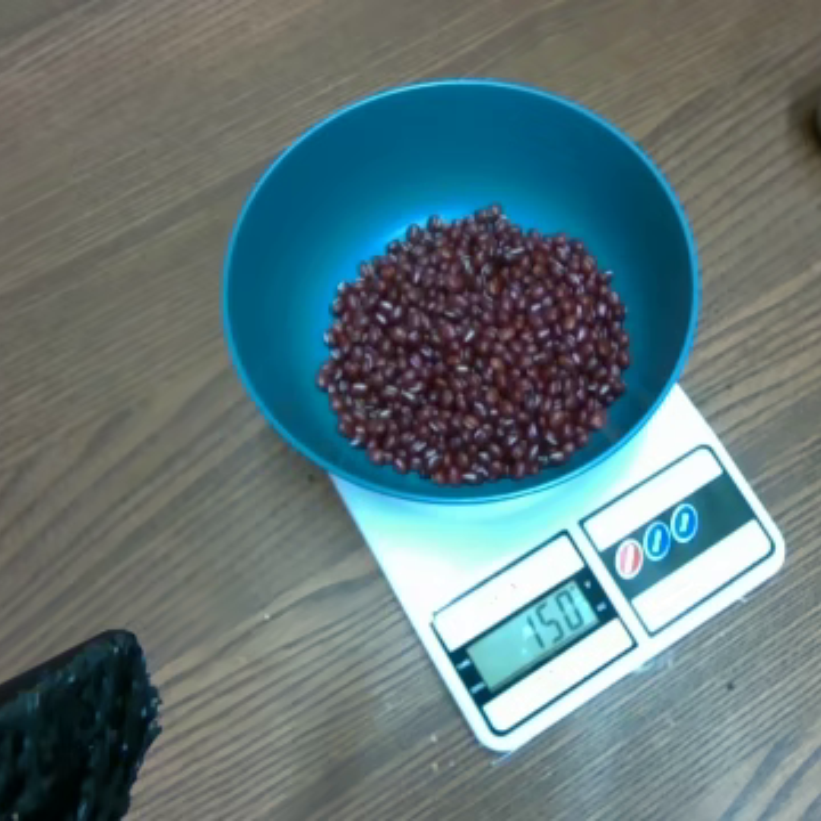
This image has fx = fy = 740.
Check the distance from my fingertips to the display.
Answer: 22 cm
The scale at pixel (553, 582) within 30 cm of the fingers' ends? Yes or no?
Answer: yes
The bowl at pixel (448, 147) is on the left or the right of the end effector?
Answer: left
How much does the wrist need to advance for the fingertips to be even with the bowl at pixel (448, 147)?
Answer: 26 cm
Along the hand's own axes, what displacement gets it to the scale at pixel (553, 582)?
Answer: right: 2 cm; down: 13 cm; forward: 18 cm
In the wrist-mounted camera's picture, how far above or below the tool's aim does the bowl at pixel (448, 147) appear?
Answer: up: 4 cm
